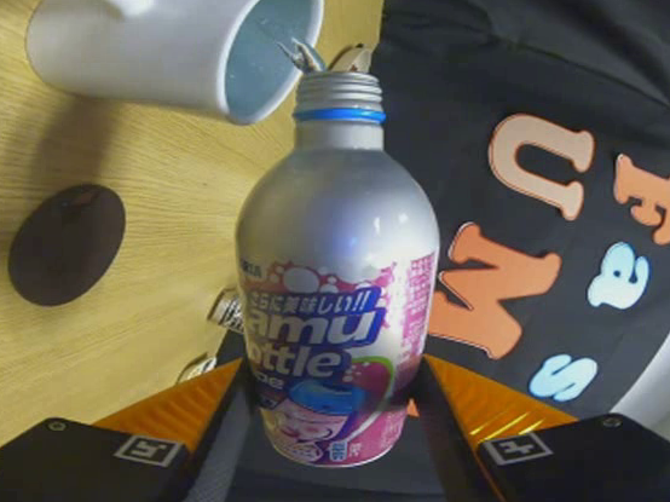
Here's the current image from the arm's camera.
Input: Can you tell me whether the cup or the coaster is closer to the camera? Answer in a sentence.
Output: The cup is nearer.
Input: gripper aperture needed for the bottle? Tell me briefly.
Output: Probably around 5.7 cm.
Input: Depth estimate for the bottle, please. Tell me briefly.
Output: Roughly 10.1 cm from the viewpoint.
